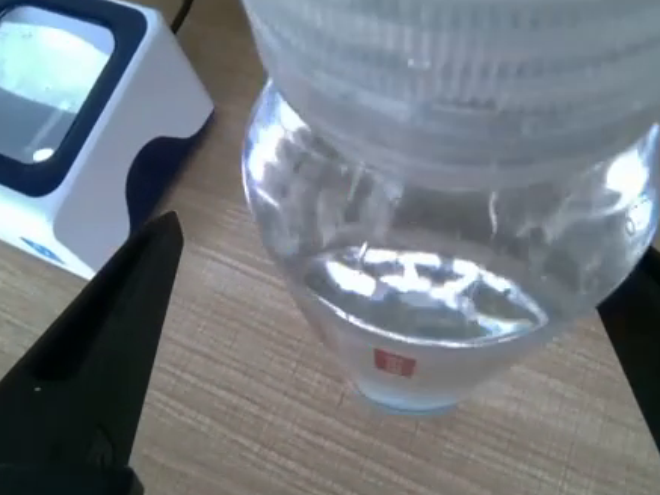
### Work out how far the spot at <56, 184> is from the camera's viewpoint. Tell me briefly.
The spot at <56, 184> sits 0.19 metres from the camera.

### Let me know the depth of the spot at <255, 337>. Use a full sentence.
In camera coordinates, the spot at <255, 337> has a depth of 0.21 metres.

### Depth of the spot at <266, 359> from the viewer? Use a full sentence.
The image puts the spot at <266, 359> at a depth of 0.21 metres.

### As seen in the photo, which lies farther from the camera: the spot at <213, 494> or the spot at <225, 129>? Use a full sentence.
As for the spot at <213, 494> and the spot at <225, 129>, the farther away is the spot at <225, 129>.

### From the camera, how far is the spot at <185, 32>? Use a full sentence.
Looking through the camera, the spot at <185, 32> is about 0.28 metres away.

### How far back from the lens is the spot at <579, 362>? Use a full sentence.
The range from the camera to the spot at <579, 362> is 0.20 metres.

